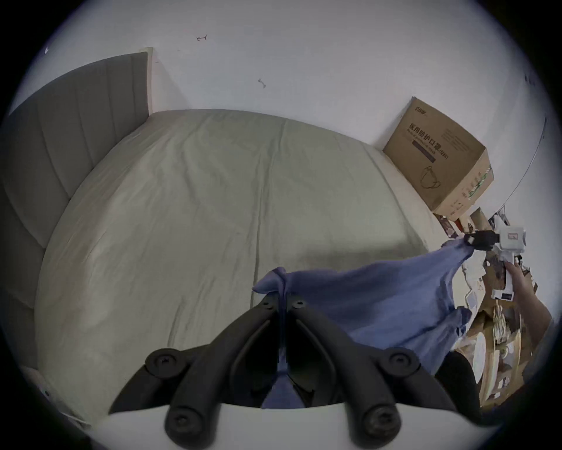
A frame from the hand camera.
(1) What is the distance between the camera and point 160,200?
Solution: 28.1 centimeters
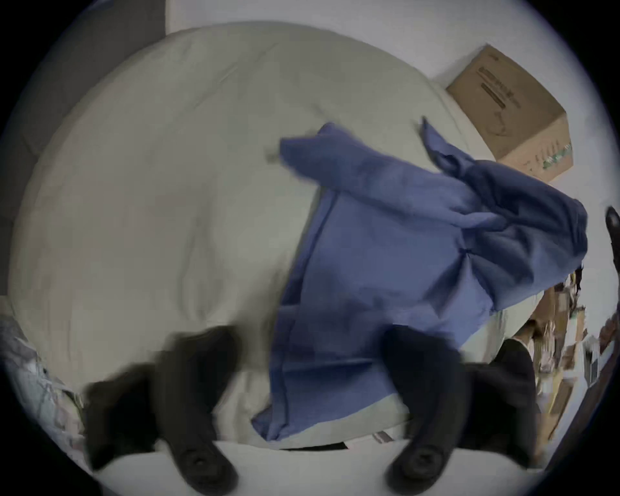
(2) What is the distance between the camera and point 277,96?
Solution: 14.6 centimeters
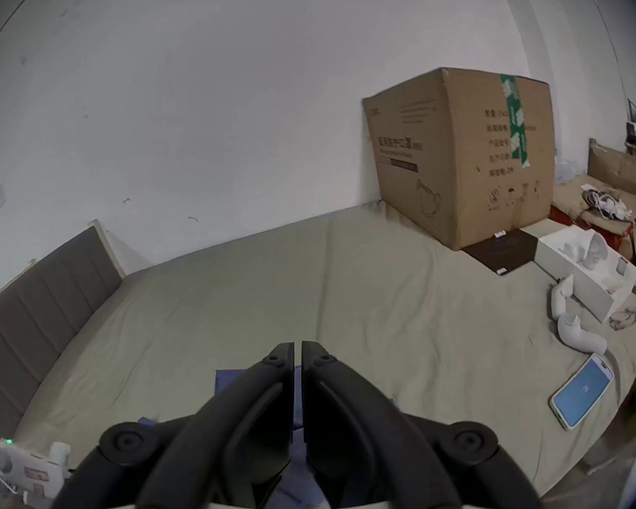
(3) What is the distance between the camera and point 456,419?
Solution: 25.6 centimeters
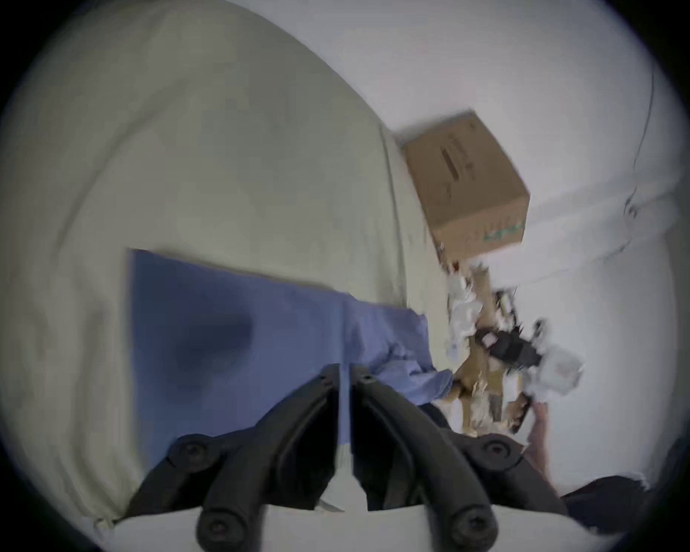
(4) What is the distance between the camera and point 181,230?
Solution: 13.4 centimeters
